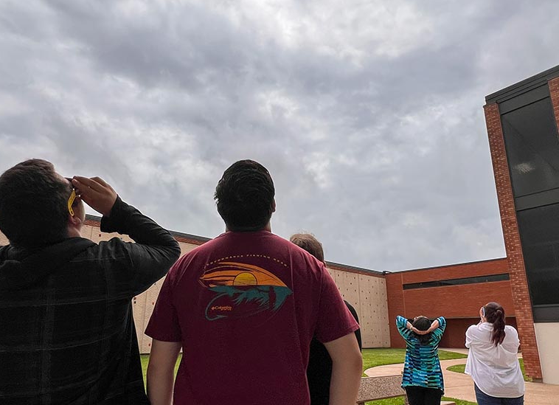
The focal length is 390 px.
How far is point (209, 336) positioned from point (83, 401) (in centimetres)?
44

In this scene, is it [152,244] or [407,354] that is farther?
[407,354]

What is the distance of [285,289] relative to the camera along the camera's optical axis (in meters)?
1.35

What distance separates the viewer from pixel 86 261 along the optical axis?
1.26 meters

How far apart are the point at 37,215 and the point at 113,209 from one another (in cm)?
30

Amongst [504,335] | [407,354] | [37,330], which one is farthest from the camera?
[407,354]

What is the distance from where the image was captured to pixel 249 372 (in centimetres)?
123

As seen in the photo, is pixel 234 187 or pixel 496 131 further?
pixel 496 131

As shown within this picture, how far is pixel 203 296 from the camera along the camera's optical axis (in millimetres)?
1354

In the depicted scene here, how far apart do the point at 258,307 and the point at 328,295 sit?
31 centimetres

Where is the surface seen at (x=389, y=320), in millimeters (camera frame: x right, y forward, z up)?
(11714, 41121, -12737)

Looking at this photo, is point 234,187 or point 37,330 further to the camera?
point 234,187

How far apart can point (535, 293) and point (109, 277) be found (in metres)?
14.8

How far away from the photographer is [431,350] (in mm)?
4875

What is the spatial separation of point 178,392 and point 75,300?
18.5 inches

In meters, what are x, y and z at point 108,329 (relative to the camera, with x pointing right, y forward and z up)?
(-0.58, 1.29, -0.44)

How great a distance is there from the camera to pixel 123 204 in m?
1.56

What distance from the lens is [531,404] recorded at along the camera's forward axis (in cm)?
828

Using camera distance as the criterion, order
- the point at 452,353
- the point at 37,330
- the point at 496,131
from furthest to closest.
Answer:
the point at 452,353 > the point at 496,131 > the point at 37,330

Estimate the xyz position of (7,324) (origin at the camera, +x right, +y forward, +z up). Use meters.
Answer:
(-0.85, 1.16, -0.38)

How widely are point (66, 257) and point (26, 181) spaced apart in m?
0.31

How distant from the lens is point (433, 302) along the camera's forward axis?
37.6m

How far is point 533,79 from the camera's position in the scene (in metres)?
14.8
